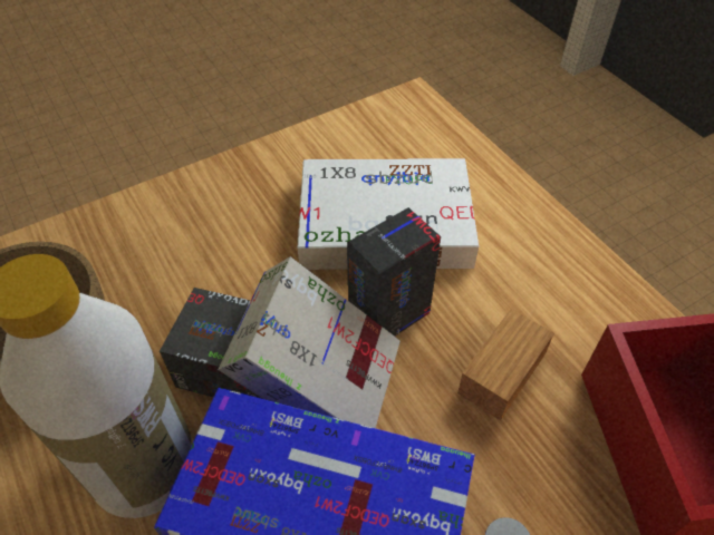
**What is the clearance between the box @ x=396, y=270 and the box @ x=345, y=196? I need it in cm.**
approximately 1.4 centimetres

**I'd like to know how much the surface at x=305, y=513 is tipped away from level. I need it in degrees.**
approximately 0°

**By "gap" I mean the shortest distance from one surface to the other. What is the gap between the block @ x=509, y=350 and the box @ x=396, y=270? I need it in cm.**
approximately 4.6 centimetres

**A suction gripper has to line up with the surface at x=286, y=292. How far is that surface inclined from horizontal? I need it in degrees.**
approximately 42°

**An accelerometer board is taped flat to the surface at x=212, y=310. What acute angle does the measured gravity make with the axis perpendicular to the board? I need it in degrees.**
approximately 0°

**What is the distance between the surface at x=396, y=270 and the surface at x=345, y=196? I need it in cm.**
approximately 11.8 centimetres

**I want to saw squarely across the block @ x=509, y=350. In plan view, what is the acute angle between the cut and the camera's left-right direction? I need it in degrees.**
approximately 37°

